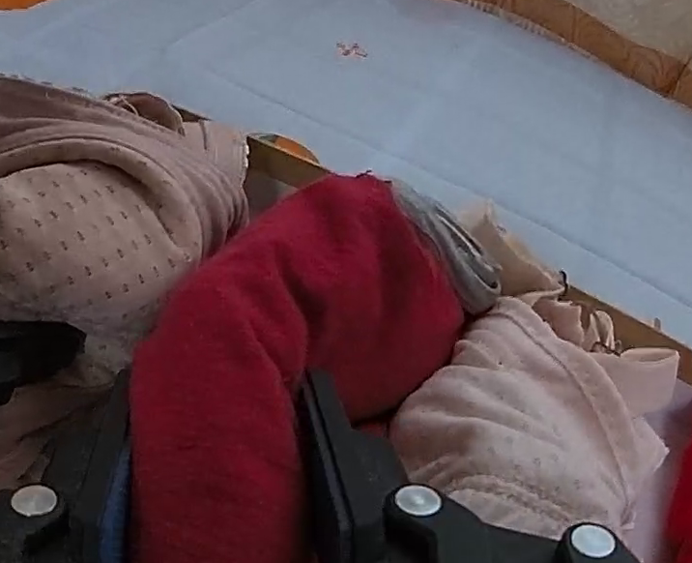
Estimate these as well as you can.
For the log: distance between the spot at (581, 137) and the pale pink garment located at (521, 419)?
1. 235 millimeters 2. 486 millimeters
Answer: 1
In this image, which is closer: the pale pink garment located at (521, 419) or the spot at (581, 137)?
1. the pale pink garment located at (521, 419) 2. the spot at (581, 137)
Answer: 1
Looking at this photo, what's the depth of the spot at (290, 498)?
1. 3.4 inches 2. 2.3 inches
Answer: 1
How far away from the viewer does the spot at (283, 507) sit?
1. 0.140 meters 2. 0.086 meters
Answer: 2
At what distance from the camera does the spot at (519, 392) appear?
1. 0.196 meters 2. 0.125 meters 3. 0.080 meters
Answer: 2
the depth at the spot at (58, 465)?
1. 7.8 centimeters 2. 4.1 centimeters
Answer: 1
